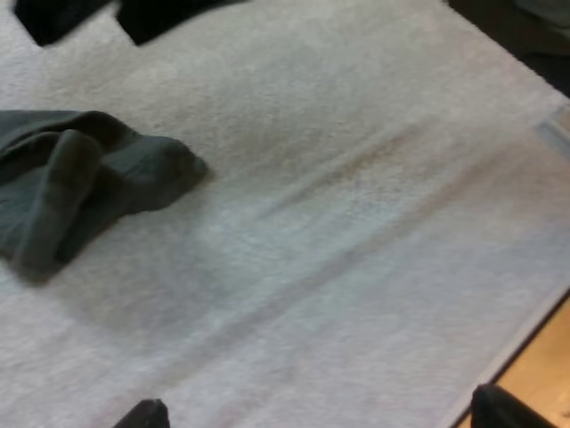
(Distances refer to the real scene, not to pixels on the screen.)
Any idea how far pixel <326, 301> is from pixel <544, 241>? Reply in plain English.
The straight-line distance between pixel <326, 301> and pixel <544, 241> is 18.5 centimetres.
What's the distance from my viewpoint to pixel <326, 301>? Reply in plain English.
Along the camera's viewing axis, pixel <326, 301> is 37.1 centimetres out.
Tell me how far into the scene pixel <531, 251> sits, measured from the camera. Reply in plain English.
The distance from the camera to pixel <531, 251> is 41.8 centimetres.
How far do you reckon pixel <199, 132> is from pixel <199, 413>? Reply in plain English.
Measured point to point, pixel <199, 132> and pixel <199, 413> are 20.7 centimetres apart.
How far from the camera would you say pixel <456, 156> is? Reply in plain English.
By my estimate, pixel <456, 156> is 44.5 centimetres from the camera.
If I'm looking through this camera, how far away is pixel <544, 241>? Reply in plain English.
Along the camera's viewing axis, pixel <544, 241> is 42.5 centimetres out.
